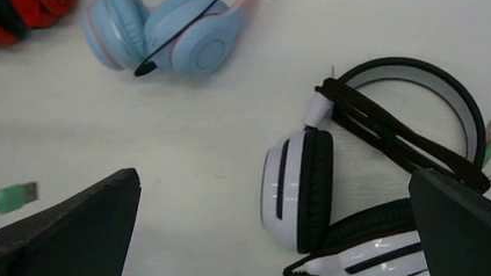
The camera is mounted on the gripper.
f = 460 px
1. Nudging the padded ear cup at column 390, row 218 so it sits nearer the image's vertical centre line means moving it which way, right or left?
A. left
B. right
A. left
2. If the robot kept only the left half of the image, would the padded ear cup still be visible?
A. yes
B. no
B. no
